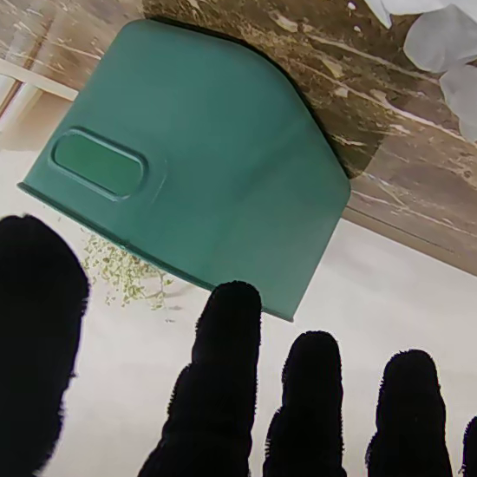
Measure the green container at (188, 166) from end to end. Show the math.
Real span ≈ 24.1 cm
Opposite edges: (79, 93), (334, 226)
Span in the image = √((334 − 79)² + (226 − 93)²) = 288 px
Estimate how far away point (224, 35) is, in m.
0.298
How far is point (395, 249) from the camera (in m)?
0.624
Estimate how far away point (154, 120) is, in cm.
28.9
